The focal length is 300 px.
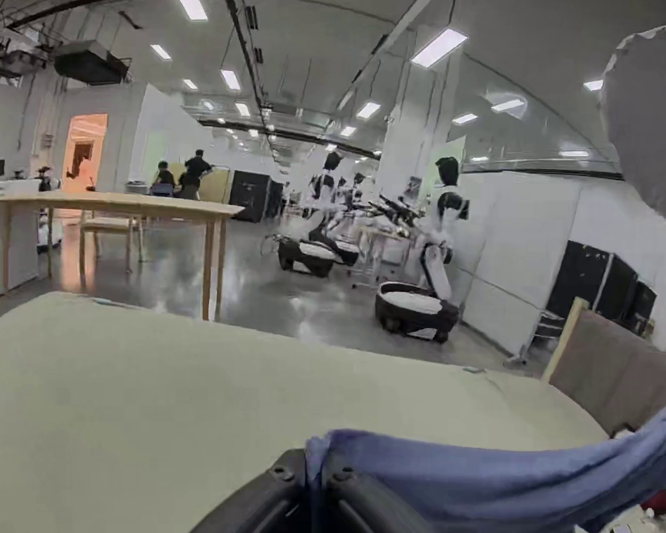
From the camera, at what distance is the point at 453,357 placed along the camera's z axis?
2253mm

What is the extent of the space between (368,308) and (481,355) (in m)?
1.19

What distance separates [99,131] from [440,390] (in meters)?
7.74

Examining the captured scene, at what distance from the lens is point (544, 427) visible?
26.40 inches

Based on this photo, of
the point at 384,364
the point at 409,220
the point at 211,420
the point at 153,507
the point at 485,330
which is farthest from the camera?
the point at 485,330

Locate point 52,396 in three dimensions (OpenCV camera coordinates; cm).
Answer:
(-53.1, 21.9, 36.6)

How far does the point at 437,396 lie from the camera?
0.75 m

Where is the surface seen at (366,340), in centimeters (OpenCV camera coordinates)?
(26.1, 55.5, 224.3)

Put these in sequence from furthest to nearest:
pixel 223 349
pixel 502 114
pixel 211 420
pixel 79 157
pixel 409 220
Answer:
pixel 502 114, pixel 79 157, pixel 409 220, pixel 223 349, pixel 211 420

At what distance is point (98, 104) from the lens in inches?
192.08

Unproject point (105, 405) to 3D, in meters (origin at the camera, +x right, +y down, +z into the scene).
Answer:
(-0.419, 0.238, 0.406)

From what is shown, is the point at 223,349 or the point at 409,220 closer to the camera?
the point at 223,349

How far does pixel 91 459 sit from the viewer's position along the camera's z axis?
28.7cm

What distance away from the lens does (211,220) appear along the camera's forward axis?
5.020ft

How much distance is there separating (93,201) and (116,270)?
4.738ft

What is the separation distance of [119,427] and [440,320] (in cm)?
239.0

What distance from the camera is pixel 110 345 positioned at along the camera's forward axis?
595 mm

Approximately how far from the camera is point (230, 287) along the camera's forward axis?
109.12 inches

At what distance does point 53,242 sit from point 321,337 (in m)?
3.31

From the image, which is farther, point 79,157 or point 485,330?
point 79,157

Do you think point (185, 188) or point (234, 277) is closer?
point (234, 277)

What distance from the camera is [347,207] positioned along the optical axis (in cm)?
371.6

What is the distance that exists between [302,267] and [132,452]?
3467mm
